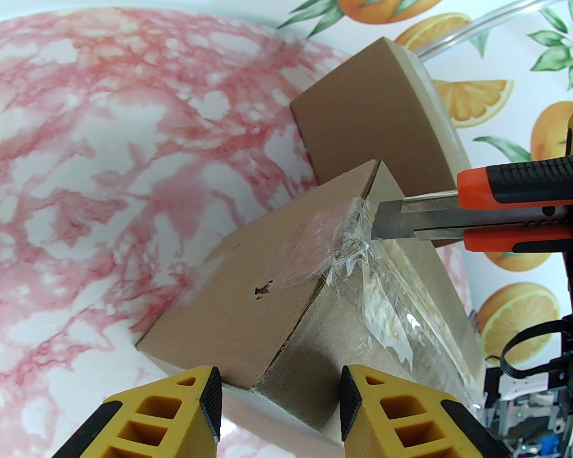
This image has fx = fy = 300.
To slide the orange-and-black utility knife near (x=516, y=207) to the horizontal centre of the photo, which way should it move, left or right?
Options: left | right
left
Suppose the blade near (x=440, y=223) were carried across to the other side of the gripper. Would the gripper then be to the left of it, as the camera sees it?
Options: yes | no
no
